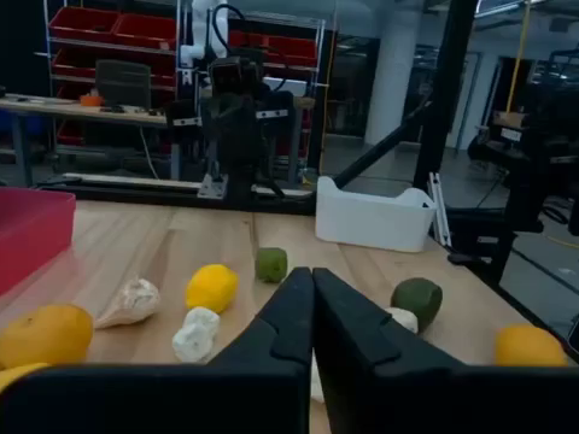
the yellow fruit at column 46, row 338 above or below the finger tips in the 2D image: below
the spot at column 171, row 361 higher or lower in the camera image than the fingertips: lower
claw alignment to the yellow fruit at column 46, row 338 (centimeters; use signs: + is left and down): [+19, +13]
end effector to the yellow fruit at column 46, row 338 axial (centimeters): 15
